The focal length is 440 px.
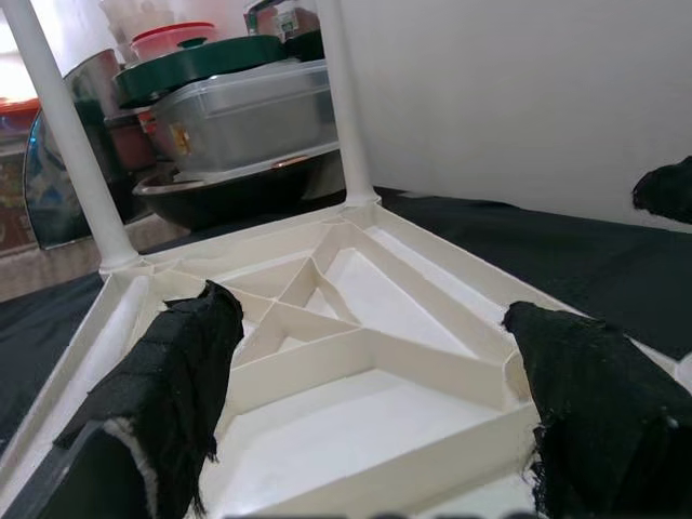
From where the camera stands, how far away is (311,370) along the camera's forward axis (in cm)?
25.3

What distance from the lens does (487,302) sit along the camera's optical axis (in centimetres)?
31.4

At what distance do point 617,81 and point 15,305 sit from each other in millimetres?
765

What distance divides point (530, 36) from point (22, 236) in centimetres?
93.2

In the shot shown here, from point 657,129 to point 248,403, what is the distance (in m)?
0.452

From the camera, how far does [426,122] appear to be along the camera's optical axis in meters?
0.662

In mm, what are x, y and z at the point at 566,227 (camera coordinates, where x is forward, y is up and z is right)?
(480, 34, 235)

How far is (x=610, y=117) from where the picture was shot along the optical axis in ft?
1.506

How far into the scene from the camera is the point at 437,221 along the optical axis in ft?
1.855

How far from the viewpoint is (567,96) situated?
1.601 ft

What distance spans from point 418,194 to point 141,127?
0.649m

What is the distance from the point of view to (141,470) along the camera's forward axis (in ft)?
0.201

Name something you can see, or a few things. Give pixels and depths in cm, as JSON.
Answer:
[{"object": "underside", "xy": [356, 347], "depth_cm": 25.8}]

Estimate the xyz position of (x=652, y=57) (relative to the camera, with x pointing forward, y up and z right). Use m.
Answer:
(0.414, 0.190, 0.285)

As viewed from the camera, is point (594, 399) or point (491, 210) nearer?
point (594, 399)

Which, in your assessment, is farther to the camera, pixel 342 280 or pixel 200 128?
pixel 200 128

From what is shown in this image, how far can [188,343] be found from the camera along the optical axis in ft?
0.245
